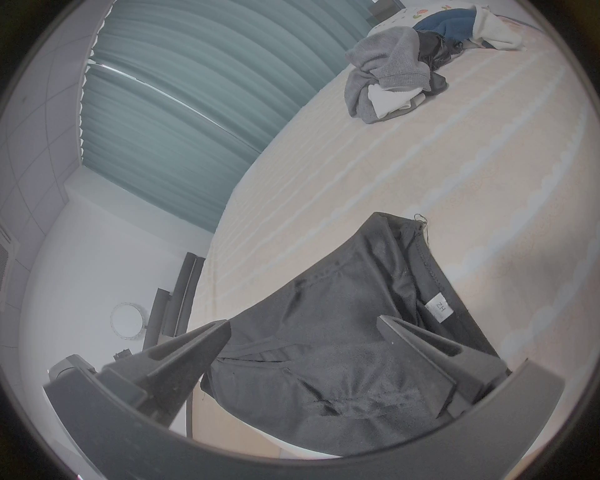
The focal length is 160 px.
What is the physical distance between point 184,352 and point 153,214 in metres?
2.840

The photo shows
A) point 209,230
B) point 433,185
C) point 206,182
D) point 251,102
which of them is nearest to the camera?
point 433,185

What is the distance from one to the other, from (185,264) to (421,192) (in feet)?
8.432

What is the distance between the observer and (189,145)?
1.298 m

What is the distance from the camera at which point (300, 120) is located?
28.18 inches

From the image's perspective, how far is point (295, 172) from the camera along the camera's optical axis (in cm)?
44.8

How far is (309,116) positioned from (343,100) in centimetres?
25.0

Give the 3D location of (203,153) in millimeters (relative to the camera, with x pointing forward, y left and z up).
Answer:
(1400, 989, 889)

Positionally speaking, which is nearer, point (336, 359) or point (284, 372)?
point (336, 359)

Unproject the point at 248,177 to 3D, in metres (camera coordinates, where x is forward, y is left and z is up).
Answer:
(1.103, 0.373, 0.459)

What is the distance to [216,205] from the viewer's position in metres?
2.016

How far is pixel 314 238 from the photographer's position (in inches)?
10.52

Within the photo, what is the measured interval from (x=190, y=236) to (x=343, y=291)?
271.4cm

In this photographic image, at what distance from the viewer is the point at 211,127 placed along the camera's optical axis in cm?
118.6

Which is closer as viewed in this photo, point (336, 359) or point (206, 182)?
point (336, 359)

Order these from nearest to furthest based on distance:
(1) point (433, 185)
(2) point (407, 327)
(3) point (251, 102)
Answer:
1. (2) point (407, 327)
2. (1) point (433, 185)
3. (3) point (251, 102)

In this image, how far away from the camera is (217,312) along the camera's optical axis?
474mm

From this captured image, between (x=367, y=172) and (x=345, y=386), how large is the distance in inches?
10.99

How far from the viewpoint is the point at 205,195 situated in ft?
6.100

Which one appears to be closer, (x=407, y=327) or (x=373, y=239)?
(x=407, y=327)

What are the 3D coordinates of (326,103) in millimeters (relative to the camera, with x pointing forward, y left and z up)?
(548, -112, 570)

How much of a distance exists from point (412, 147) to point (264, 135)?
58.53 inches

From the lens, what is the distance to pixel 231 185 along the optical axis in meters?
1.763
